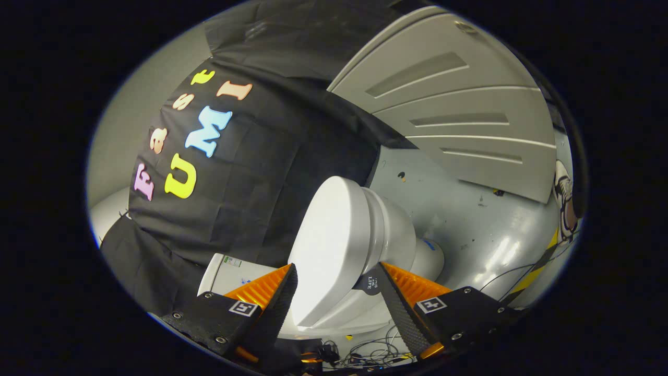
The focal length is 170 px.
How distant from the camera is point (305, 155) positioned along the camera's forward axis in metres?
1.178

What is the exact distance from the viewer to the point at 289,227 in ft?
3.856

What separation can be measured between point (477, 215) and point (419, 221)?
0.297 metres

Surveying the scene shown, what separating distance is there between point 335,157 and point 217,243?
1.179 metres

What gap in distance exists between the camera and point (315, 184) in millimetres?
1230

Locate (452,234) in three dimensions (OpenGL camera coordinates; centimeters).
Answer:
(44.3, -19.8, -52.1)

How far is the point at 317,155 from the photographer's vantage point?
1.208 m

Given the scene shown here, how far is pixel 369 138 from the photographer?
4.189 feet

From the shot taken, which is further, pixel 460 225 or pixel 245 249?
pixel 245 249

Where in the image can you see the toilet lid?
[326, 250]

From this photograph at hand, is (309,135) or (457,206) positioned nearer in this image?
(457,206)

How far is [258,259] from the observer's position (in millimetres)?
1069

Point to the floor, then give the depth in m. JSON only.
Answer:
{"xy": [469, 219], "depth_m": 0.477}

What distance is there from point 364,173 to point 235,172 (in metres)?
0.994

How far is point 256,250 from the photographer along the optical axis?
1.068 metres

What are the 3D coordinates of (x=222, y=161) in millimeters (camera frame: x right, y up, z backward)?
(-815, 234, -954)

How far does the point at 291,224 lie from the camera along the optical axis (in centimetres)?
117.8

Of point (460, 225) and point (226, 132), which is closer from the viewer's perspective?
point (460, 225)

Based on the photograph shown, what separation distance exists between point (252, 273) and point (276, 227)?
0.669 m
